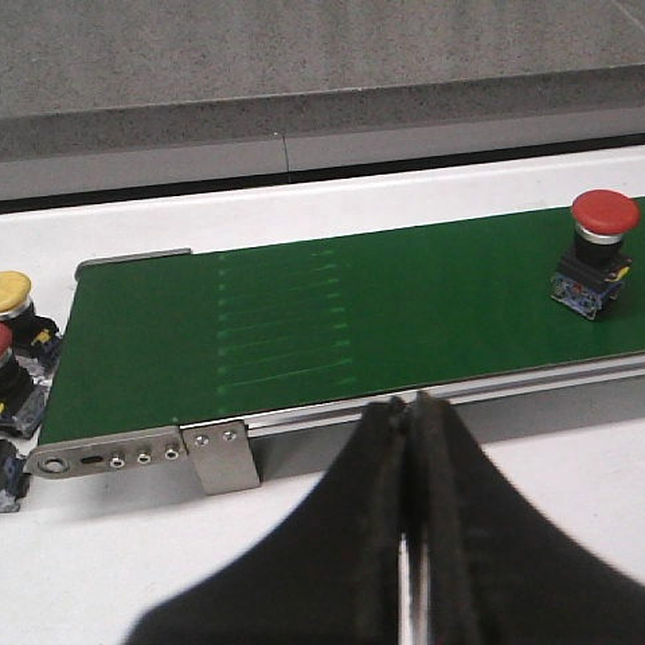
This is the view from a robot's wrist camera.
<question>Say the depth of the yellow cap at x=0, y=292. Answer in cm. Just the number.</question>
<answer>44</answer>
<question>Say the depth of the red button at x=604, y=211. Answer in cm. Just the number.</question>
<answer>40</answer>
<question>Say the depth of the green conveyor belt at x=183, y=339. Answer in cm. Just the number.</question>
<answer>42</answer>
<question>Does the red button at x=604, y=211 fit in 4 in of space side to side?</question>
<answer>yes</answer>
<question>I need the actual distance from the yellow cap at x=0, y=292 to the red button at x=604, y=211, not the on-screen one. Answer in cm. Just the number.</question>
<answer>39</answer>
